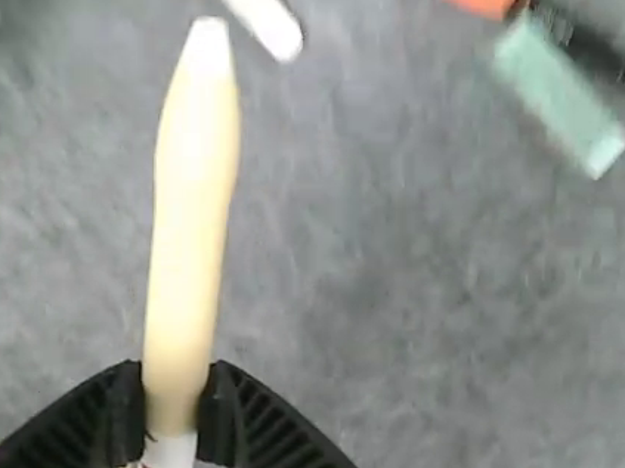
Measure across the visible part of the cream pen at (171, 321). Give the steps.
Physical size ≈ 1.3 cm
Edge pixels: (146, 318), (215, 326)
Apparent size = √((215 - 146)² + (326 - 318)²) = 69 px
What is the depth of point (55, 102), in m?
0.223
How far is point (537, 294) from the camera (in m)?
0.262
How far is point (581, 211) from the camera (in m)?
0.255
